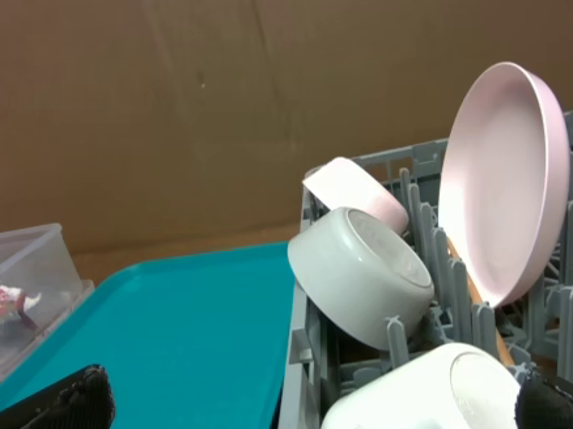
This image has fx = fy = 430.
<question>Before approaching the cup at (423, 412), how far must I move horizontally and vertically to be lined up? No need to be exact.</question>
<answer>45 millimetres right, 69 millimetres down.</answer>
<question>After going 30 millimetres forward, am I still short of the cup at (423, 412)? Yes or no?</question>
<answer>Yes.</answer>
